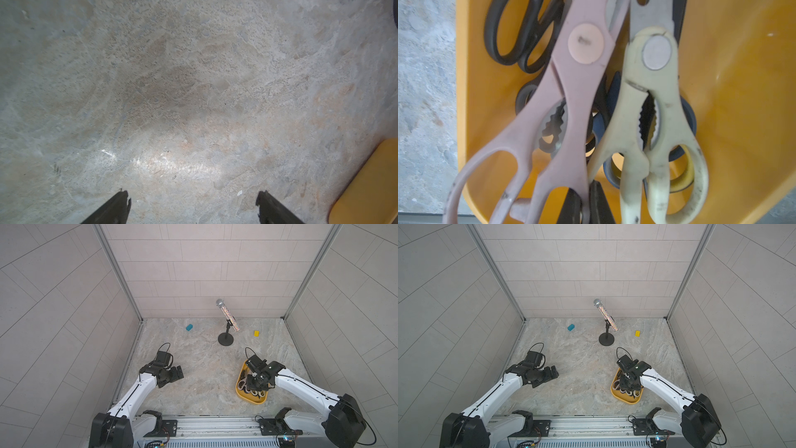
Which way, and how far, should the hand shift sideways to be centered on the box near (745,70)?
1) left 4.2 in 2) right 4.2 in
2) right 4.2 in
